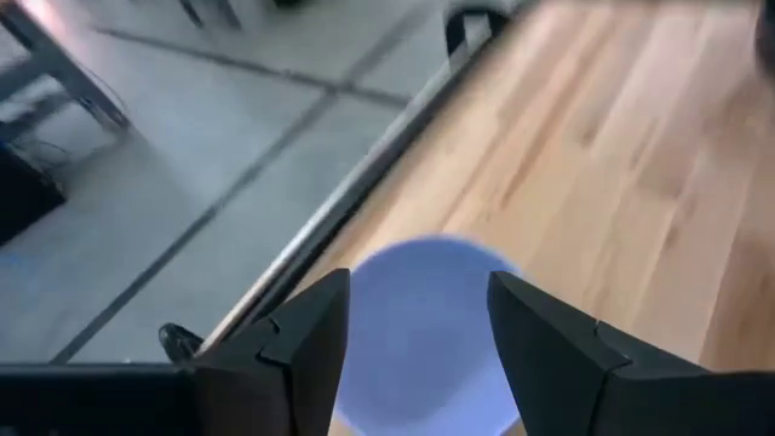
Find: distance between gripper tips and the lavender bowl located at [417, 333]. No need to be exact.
about 22 cm
